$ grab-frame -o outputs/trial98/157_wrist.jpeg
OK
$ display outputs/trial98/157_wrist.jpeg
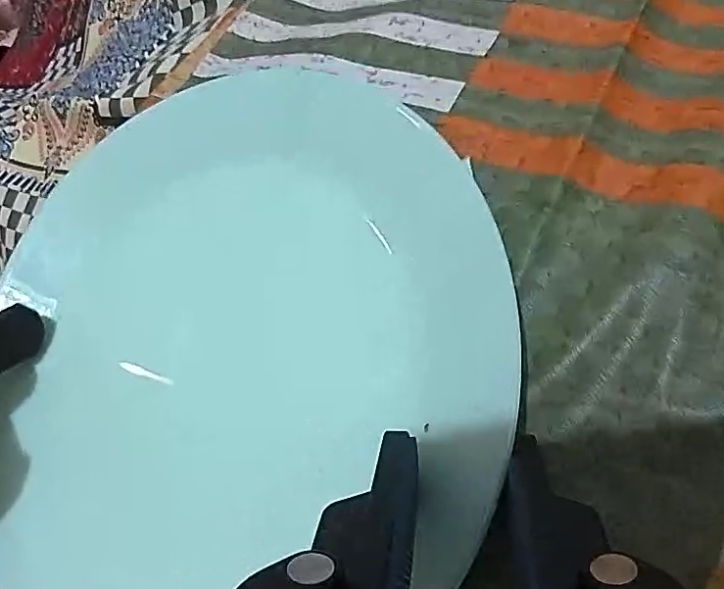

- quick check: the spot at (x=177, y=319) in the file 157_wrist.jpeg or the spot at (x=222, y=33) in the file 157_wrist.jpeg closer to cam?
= spot at (x=177, y=319) in the file 157_wrist.jpeg
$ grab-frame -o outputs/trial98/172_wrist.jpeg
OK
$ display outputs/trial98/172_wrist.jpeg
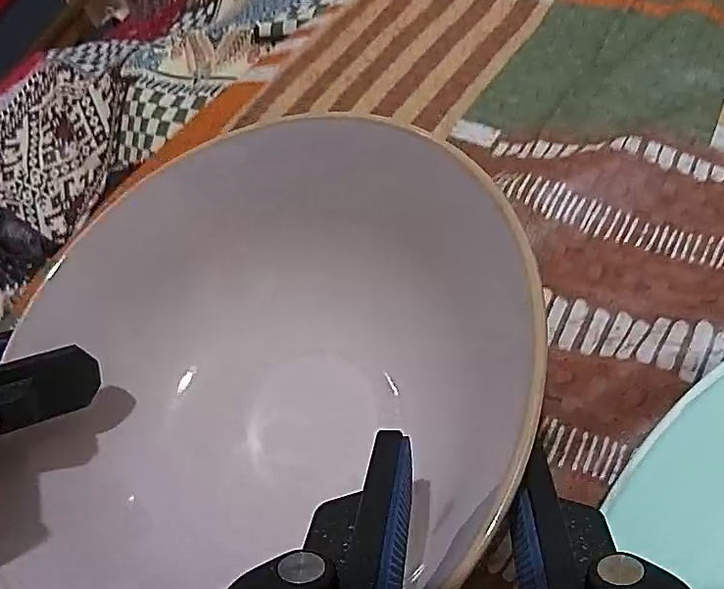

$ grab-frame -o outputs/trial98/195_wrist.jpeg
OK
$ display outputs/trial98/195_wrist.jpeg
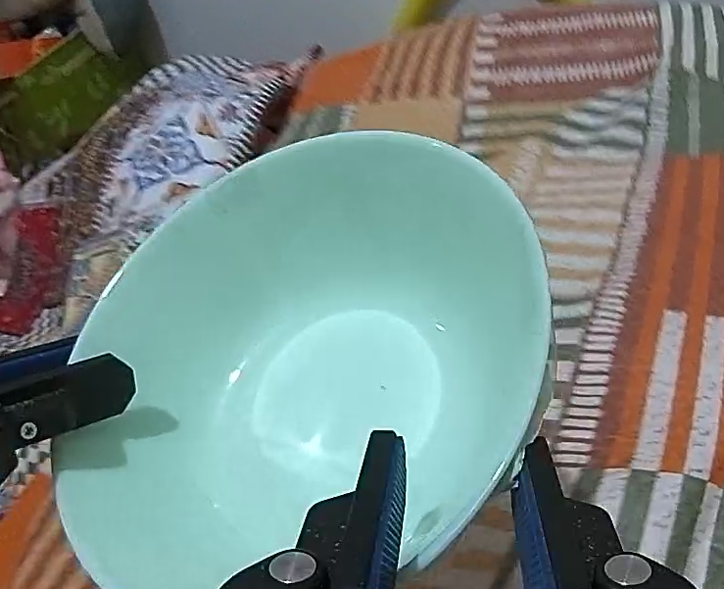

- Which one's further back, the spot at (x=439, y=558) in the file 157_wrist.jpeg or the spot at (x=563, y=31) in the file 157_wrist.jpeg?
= spot at (x=563, y=31) in the file 157_wrist.jpeg
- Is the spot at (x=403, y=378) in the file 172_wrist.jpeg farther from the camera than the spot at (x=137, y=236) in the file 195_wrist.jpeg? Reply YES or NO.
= NO
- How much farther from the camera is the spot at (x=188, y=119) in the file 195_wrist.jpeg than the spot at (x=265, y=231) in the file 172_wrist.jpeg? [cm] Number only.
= 52.3
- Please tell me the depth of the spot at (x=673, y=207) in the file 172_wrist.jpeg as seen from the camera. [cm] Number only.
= 17.7
